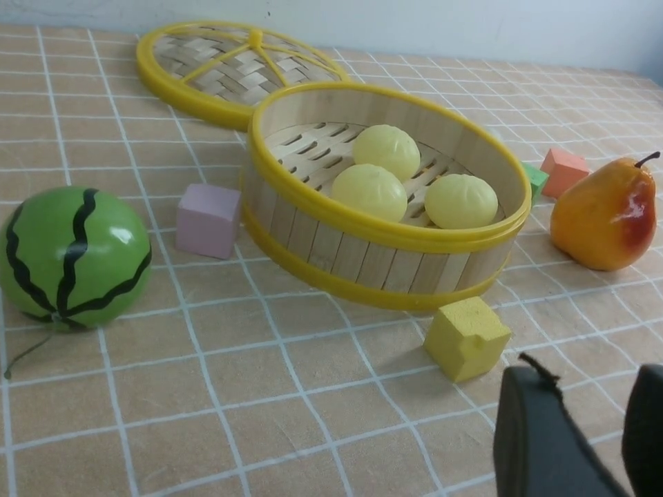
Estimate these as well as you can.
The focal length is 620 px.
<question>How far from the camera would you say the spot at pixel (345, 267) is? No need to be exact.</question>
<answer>41 cm</answer>
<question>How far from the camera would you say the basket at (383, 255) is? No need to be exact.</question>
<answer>40 cm</answer>
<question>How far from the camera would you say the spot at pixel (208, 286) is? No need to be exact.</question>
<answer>40 cm</answer>
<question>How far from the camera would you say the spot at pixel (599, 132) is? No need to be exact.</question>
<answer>81 cm</answer>
